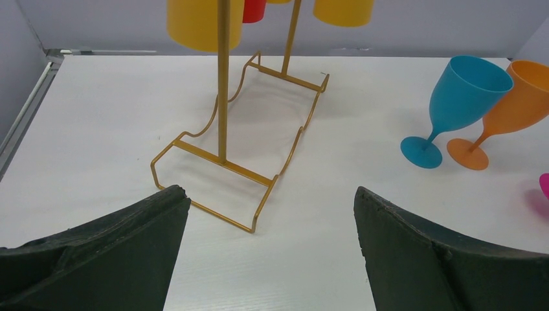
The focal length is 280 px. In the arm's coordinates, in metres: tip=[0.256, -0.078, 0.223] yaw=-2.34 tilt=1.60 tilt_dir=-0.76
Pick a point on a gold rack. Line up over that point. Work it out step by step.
Gold rack: at (218, 159)
Where the gripper would land: (252, 299)
Offset right in the picture ≈ -0.058 m
Offset up in the picture ≈ 0.155 m
Picture right, in the arm's axes = (cos(yaw), sin(yaw)) = (cos(-2.34), sin(-2.34)) = (-0.696, -0.718)
Picture up, in the arm's axes = (-sin(yaw), cos(yaw)) = (0.718, -0.696)
Move = offset right * picture right + offset up * picture up = -0.058 * (-0.696, -0.718) + 0.155 * (0.718, -0.696) = (0.152, -0.066) m
Target = tip + move = (0.256, -0.078) + (0.152, -0.066) = (0.408, -0.144) m
Distance to move = sqrt(0.152^2 + (-0.066)^2) = 0.166 m
Already lined up (within 0.02 m)? 0.166 >= 0.02, so no
